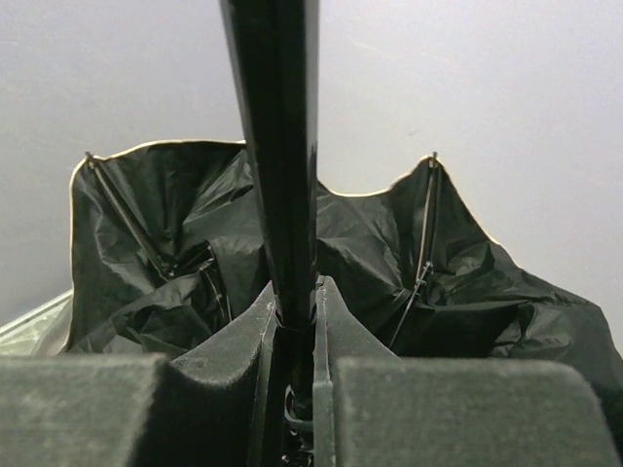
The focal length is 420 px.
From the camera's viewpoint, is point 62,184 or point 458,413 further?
point 62,184

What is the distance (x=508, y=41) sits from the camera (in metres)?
0.43

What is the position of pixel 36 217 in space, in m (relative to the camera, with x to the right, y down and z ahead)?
(-0.403, -0.024, 0.623)

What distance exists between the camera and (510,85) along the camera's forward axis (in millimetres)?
455

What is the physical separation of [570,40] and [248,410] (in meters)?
0.46

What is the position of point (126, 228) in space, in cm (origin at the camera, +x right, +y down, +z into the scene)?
(-17.1, -0.5, 39.3)

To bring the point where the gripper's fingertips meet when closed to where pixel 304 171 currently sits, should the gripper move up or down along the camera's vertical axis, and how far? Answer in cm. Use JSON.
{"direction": "up", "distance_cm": 2.7}

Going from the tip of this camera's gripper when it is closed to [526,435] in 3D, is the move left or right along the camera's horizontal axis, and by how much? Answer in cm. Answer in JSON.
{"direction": "right", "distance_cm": 1.8}

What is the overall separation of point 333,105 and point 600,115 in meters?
0.39

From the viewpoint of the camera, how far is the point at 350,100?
2.149ft

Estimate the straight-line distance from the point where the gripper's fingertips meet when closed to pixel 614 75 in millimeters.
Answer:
398

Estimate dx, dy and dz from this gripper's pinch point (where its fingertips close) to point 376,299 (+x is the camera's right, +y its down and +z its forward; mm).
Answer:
(50, 30, 160)

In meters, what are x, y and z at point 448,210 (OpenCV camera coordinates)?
(0.120, -0.020, 0.367)

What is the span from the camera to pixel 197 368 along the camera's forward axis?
2.77 inches

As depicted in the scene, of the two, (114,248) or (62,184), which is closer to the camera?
(114,248)

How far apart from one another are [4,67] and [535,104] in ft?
2.00

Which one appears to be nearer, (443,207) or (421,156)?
(443,207)

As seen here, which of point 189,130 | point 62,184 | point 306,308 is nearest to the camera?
point 306,308

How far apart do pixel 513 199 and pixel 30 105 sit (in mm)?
624

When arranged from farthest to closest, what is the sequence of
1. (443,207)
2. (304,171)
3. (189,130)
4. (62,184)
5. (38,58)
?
(189,130)
(62,184)
(38,58)
(443,207)
(304,171)

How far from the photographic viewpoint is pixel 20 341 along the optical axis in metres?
0.63

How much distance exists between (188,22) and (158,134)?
0.18 metres

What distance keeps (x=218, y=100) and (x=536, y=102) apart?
0.50m

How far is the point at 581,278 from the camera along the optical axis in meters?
0.51

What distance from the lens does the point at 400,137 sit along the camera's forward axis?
2.018 ft

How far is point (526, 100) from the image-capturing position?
1.483 ft

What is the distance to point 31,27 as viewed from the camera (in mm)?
497
